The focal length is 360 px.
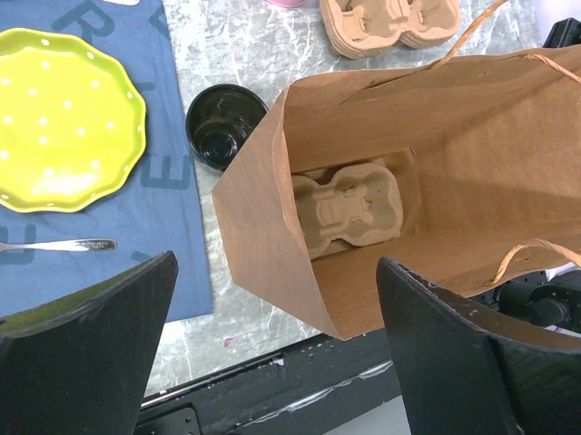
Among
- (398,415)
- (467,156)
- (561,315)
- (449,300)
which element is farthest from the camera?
(398,415)

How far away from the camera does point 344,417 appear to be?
483 millimetres

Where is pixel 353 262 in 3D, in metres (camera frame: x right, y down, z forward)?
(0.068, 0.045, 0.375)

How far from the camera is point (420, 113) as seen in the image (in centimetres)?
30.0

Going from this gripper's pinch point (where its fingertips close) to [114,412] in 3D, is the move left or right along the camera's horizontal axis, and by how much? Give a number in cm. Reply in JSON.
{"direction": "left", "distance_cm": 4.3}

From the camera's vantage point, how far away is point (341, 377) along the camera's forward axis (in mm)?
486

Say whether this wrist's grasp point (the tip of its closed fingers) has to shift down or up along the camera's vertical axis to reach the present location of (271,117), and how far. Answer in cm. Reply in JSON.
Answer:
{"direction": "up", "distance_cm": 6.9}

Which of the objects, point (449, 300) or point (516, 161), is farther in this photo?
point (516, 161)

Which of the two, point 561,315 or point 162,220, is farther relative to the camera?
point 561,315

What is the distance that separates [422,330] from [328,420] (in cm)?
44.8

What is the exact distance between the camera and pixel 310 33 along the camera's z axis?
1.647 feet

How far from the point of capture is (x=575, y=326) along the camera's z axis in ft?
1.50

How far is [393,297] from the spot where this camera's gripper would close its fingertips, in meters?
0.05

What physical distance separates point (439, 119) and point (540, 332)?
0.31m

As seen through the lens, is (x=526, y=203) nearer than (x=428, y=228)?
Yes

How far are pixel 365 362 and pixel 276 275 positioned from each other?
0.34 m

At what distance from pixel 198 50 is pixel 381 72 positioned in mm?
347

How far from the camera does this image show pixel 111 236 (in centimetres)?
40.1

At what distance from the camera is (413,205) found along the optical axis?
19.20 inches

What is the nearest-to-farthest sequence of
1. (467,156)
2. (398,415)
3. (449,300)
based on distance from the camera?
(449,300)
(467,156)
(398,415)

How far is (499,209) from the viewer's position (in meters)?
0.36

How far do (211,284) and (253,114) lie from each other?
0.687ft

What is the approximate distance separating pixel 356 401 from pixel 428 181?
1.039 feet

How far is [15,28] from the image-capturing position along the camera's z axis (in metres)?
0.37

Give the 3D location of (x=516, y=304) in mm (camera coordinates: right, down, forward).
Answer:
(346, 129, 537)

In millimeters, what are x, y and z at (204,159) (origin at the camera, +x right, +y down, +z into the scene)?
(-87, -63, 365)

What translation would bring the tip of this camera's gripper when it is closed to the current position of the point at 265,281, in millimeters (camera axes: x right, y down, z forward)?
(-12, 28, 117)
